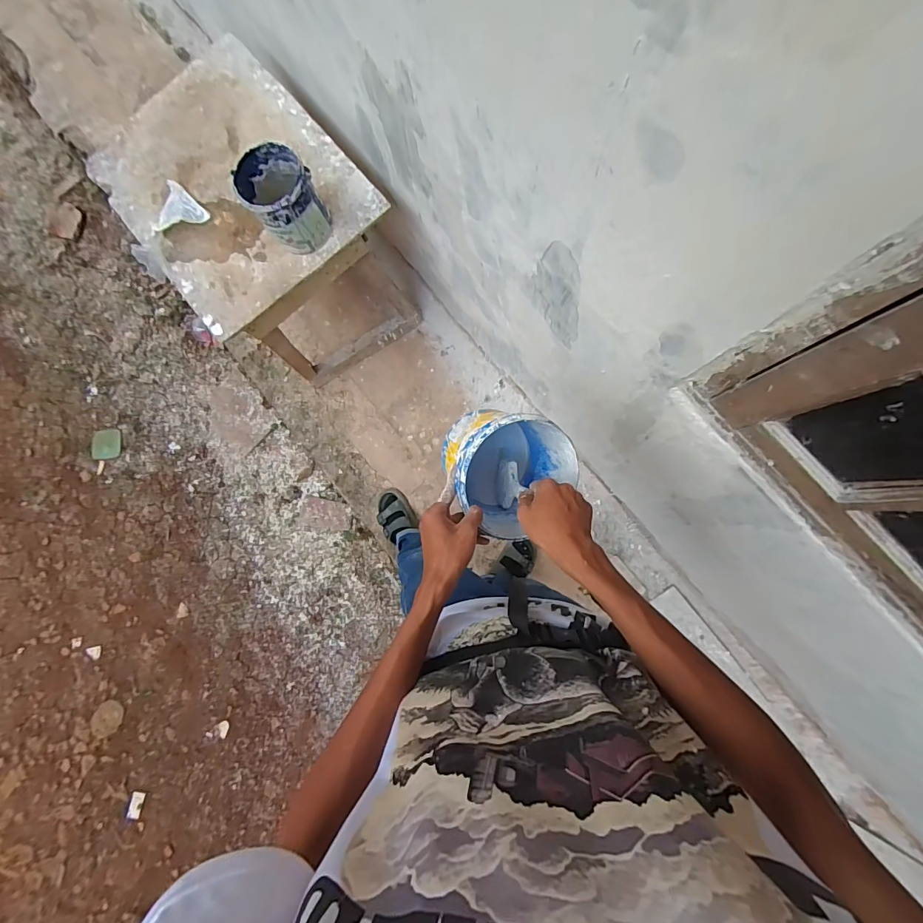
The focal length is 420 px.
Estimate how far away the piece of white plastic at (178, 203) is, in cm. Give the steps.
Endpoints: (158, 216), (211, 216)
Physical span ≈ 13.5 cm
Span in pixels = 211 - 158 = 53 px
Distance from the camera = focal length · physical span / span in pixels = 420 · 13.5 / 53 = 107.0 cm
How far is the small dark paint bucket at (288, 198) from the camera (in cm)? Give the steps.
Endpoints: (246, 152), (324, 246)
Physical span ≈ 28.3 cm
Span in pixels = √((324 - 246)² + (246 - 152)²) = 122 px
Distance from the camera = focal length · physical span / span in pixels = 420 · 28.3 / 122 = 97.4 cm
